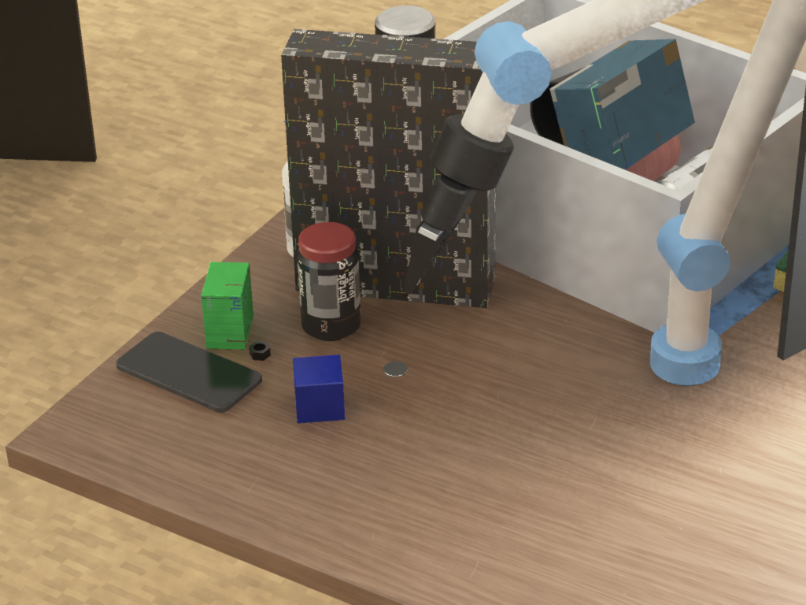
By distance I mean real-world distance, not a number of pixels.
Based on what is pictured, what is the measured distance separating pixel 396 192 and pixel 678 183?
0.300m

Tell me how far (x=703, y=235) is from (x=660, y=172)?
374 millimetres

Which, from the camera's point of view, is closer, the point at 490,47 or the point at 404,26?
the point at 490,47

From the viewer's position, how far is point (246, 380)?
2.049m

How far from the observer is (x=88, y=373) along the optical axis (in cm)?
353.2

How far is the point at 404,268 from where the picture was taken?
2.145 m

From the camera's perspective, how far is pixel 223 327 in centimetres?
208.9

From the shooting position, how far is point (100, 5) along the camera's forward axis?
4.684 m

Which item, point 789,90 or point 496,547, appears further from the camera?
point 789,90

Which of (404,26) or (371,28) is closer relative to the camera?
(404,26)

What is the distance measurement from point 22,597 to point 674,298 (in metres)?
1.436

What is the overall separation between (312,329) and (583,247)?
0.970ft

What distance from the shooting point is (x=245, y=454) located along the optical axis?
1.965 m

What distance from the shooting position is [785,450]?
195.3 cm

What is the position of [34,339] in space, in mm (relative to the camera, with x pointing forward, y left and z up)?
(3617, 656, -65)

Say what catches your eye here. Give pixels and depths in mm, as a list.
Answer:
- box (381, 156): 2071 mm

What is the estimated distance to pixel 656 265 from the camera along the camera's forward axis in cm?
206.7

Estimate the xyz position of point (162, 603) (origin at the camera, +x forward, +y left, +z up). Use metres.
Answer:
(3.057, 0.362, -0.452)
